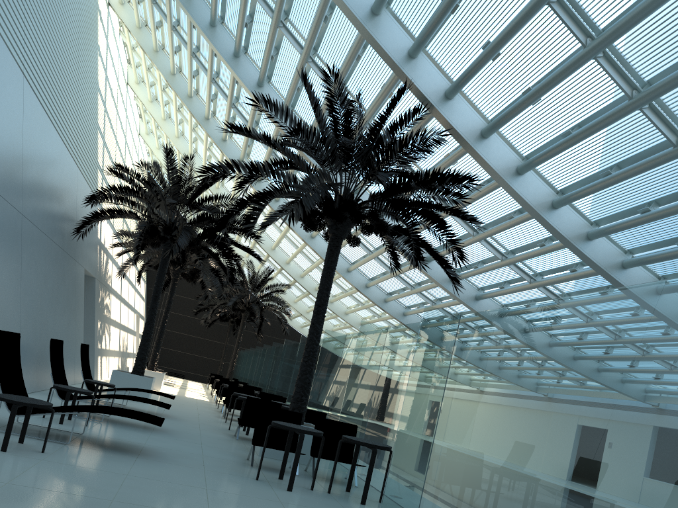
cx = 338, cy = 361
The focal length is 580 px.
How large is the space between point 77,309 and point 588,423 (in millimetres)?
14385

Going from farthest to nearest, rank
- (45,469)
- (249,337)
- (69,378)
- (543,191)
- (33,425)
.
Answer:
1. (249,337)
2. (69,378)
3. (543,191)
4. (33,425)
5. (45,469)

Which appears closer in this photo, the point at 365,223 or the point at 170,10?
the point at 365,223

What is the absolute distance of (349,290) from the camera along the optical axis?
25.8m

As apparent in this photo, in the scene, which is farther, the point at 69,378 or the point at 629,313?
the point at 69,378

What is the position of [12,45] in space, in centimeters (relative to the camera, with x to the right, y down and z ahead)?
(-557, -538, 984)

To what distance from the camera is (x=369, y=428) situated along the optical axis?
9903 mm

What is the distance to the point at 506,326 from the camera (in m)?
6.27

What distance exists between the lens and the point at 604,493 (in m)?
4.31

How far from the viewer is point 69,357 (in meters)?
14.7

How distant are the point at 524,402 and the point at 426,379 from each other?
6.09 feet

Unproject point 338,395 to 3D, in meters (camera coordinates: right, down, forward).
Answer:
(-0.01, 0.74, 12.36)

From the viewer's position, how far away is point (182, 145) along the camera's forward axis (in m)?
26.9

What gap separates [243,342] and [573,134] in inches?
1290

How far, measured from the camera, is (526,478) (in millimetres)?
5283

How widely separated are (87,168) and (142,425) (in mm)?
10296

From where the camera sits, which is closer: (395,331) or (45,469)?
(45,469)

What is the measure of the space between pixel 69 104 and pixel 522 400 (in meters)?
13.8

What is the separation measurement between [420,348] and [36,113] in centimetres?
930

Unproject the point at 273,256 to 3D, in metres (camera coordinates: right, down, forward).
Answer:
(-3.19, -5.09, 27.97)

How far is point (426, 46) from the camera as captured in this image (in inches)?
410

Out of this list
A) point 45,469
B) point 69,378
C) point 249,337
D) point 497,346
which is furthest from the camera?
point 249,337

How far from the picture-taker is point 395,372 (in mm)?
9282
